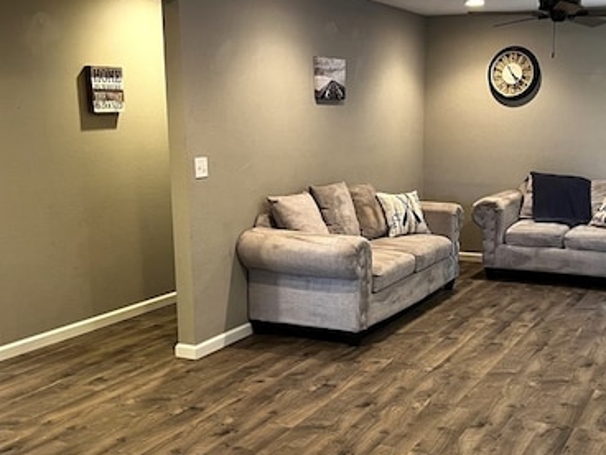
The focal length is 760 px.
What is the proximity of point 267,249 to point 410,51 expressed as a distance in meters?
3.43

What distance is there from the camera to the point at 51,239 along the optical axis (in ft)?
16.9

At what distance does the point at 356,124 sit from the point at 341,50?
668 mm

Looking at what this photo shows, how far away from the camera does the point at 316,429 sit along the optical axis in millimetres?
3621

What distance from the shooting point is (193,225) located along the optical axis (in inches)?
187

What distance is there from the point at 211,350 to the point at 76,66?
2099 mm

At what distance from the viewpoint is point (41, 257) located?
16.6 ft

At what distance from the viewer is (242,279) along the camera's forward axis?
17.0ft

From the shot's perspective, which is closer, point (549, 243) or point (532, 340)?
point (532, 340)

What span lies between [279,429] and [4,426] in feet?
4.36

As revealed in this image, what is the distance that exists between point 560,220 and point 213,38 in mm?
3640

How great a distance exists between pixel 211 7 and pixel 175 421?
8.21 feet

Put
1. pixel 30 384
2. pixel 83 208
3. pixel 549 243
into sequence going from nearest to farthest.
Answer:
pixel 30 384, pixel 83 208, pixel 549 243

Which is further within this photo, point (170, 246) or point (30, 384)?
point (170, 246)

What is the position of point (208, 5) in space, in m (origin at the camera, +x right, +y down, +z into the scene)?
(-0.56, -1.33, 4.77)

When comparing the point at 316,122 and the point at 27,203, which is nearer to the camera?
the point at 27,203

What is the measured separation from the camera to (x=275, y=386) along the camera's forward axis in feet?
13.9

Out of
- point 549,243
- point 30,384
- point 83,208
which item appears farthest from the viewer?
point 549,243

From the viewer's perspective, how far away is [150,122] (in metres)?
5.95

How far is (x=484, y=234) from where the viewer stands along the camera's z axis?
265 inches

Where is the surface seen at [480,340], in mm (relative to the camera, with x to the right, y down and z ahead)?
(1185, 754, 5003)

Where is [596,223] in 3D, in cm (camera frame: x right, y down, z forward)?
(259, -4, 656)

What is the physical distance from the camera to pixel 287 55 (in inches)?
220
